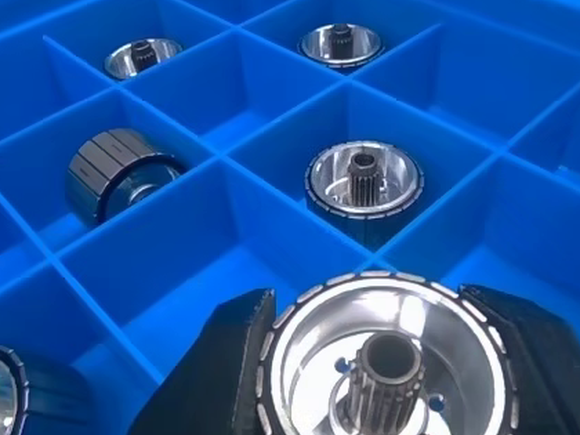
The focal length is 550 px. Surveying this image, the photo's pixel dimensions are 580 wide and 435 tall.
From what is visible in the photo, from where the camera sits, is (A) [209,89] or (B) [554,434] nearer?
(B) [554,434]

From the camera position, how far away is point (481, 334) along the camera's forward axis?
0.080 metres

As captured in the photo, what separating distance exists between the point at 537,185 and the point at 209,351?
10.9 centimetres

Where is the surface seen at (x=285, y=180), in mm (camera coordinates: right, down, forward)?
(-2, -12, 184)

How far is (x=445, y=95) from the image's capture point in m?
0.213

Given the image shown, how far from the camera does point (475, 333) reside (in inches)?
3.15

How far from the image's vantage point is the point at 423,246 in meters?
0.144

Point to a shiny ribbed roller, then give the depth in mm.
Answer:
(384, 401), 74 mm

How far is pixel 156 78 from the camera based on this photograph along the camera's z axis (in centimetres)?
19.8

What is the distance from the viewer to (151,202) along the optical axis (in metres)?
0.152

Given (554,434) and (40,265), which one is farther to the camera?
(40,265)

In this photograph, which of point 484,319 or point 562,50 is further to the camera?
point 562,50

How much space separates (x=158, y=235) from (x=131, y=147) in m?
0.032

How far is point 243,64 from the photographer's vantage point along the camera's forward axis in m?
0.217

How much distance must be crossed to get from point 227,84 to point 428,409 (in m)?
0.165

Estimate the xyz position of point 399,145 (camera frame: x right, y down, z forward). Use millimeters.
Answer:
(36, -23, 177)

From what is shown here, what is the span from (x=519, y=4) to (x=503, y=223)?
7.3 centimetres

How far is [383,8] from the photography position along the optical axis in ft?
0.727
